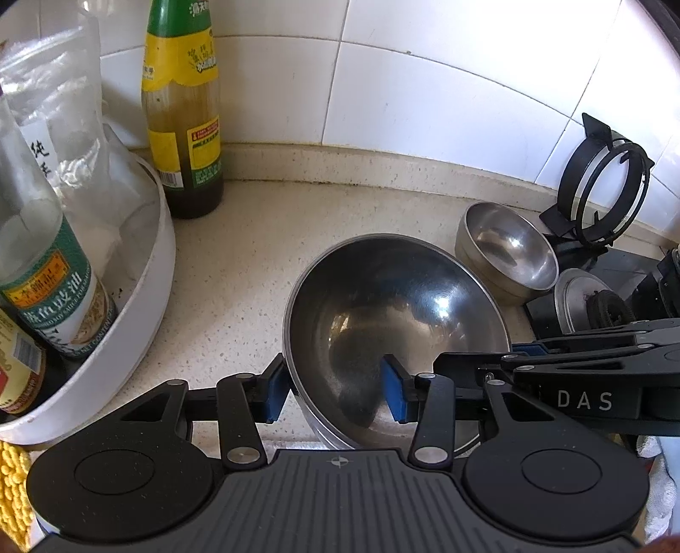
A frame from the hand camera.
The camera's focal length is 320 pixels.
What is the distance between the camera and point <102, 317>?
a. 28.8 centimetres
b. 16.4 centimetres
b

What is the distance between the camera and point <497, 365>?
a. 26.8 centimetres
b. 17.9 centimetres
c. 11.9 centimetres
c

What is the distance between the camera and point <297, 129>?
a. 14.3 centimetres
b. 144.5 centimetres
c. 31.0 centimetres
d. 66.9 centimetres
c

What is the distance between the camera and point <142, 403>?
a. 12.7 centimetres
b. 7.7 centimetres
b

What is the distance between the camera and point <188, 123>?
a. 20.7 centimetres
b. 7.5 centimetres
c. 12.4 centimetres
a

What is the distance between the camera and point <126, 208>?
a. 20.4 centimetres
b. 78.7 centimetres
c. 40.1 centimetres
a

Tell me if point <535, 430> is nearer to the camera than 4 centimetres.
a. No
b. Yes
a

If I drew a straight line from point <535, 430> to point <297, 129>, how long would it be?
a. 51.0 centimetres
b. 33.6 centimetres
b

